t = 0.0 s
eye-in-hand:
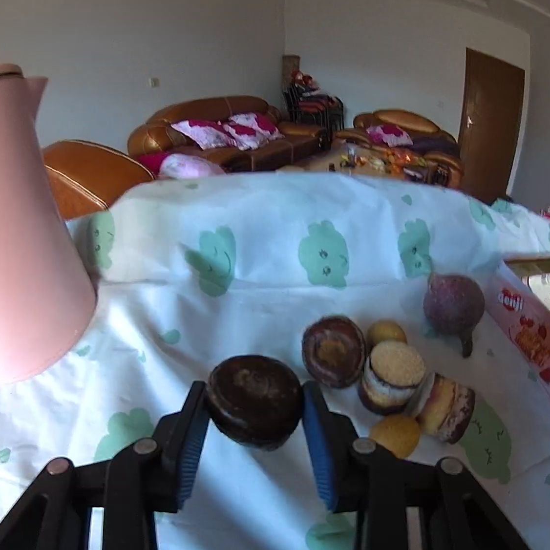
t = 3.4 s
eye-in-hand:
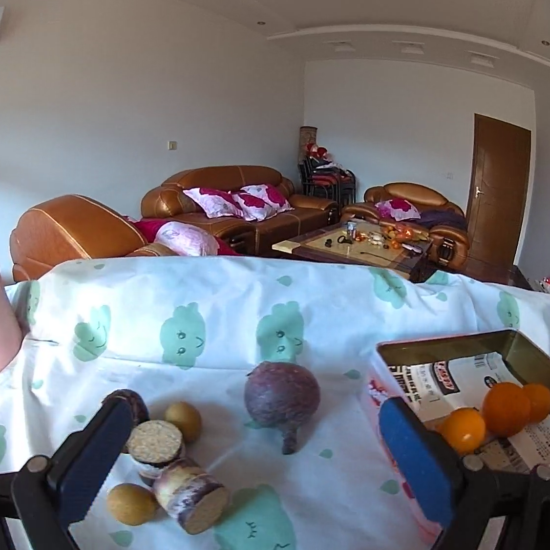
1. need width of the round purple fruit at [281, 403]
4.7 cm.
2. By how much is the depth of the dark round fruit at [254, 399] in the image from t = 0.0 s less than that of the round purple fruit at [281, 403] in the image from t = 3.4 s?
7.3 cm.
